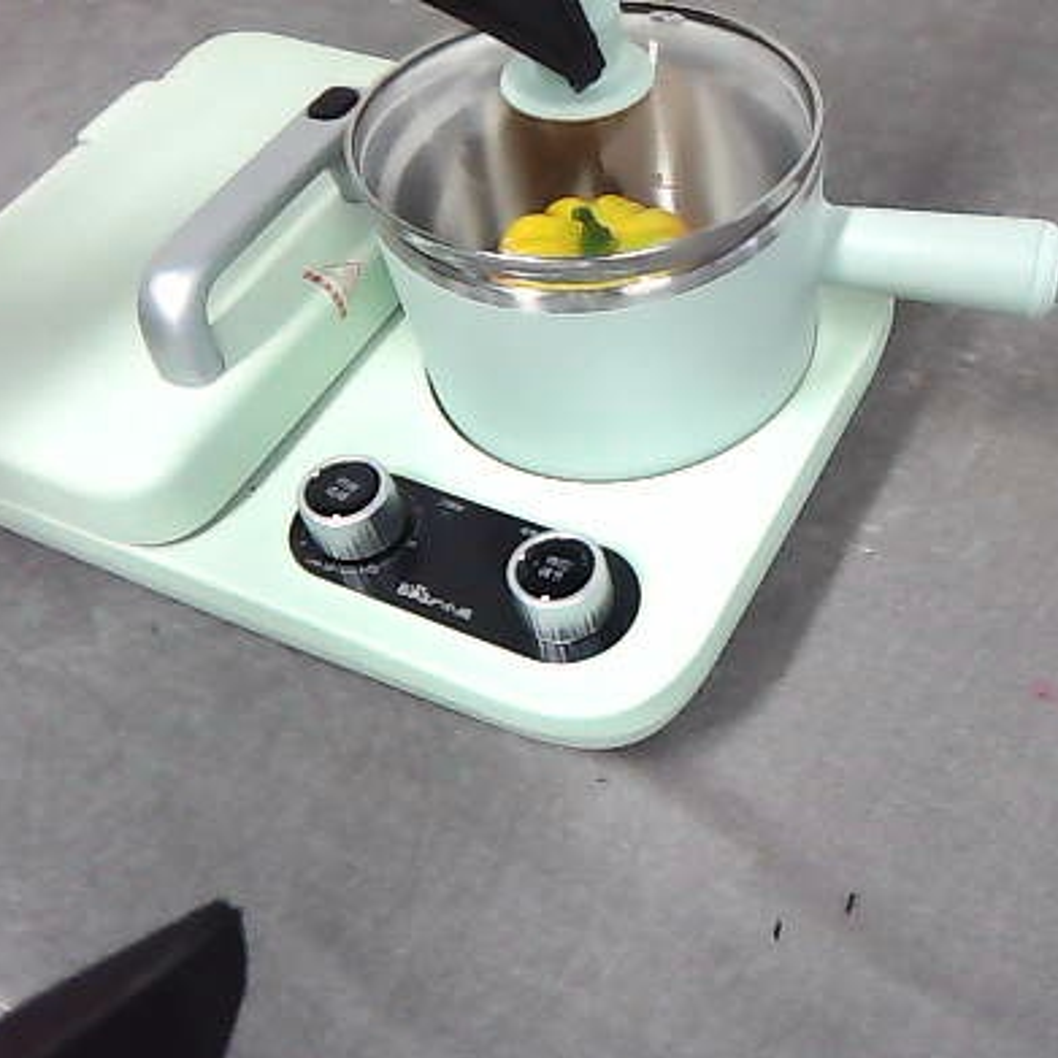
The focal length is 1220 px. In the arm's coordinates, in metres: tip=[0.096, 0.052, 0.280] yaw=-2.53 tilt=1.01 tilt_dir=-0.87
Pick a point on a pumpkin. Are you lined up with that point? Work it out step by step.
Pumpkin: at (577, 234)
Going straight down, the gripper lands: below the image
Gap right in the image ≈ -0.064 m
Gap up in the image ≈ 0.332 m
Image right, in the arm's axes = (cos(yaw), sin(yaw)) = (cos(-2.53), sin(-2.53)) = (-0.819, -0.574)
Image up, in the arm's axes = (-sin(yaw), cos(yaw)) = (0.574, -0.819)
Move = gap right × image right + gap up × image up = -0.064 × (-0.819, -0.574) + 0.332 × (0.574, -0.819) = (0.243, -0.235) m
Goal = tip + move = (0.096, 0.052) + (0.243, -0.235) = (0.339, -0.183) m
Length of the move = √(0.243² + (-0.235)²) = 0.338 m
Lined up (within 0.02 m)? 0.338 ≥ 0.02, so no
